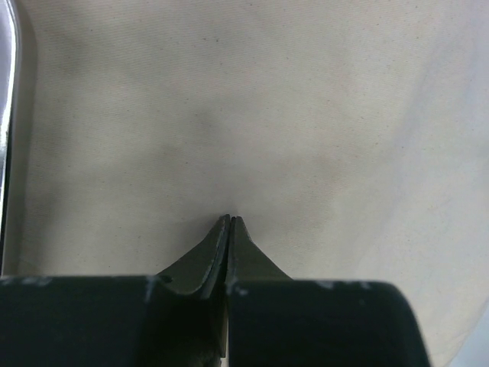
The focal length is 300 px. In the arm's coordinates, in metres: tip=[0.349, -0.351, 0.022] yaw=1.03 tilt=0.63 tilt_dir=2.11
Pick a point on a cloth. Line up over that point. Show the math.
Cloth: at (325, 121)
Spot straight below the gripper: (232, 221)
Offset right in the picture: about 0.045 m
Offset up in the picture: about 0.047 m
Picture right, in the arm's axes = (cos(yaw), sin(yaw)) = (cos(1.03), sin(1.03)) = (0.515, 0.857)
Picture up, in the arm's axes = (-sin(yaw), cos(yaw)) = (-0.857, 0.515)
Move = offset right * picture right + offset up * picture up = 0.045 * (0.515, 0.857) + 0.047 * (-0.857, 0.515) = (-0.017, 0.063) m
Target = tip + move = (0.349, -0.351) + (-0.017, 0.063) = (0.332, -0.288) m
Distance to move = sqrt((-0.017)^2 + 0.063^2) = 0.065 m
Lined up already (within 0.02 m)? 0.065 >= 0.02, so no
